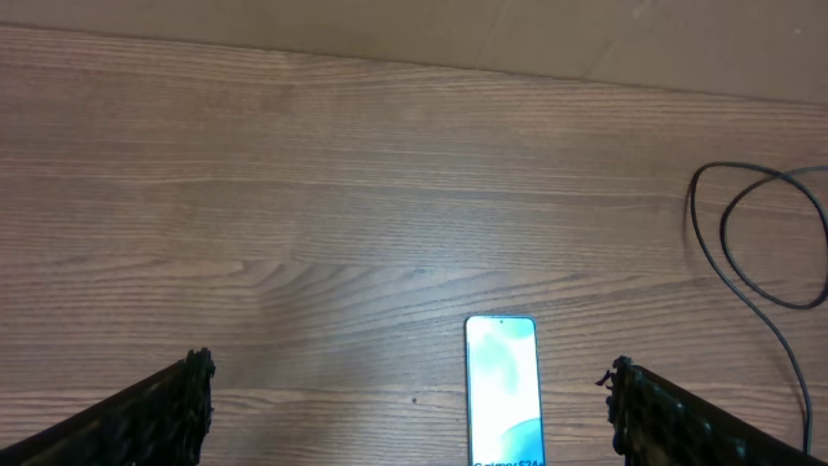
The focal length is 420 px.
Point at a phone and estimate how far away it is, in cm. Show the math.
Pixel: (501, 342)
Endpoints: (467, 392), (538, 389)
Size in the image = sqrt((538 - 467)^2 + (392 - 389)^2) = 71 px
Actual size: about 7.4 cm
Depth = focal length * actual size / size in the image = 420 * 7.4 / 71 = 43.8 cm
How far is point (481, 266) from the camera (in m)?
0.46
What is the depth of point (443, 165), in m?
0.49
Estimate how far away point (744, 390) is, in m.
0.47
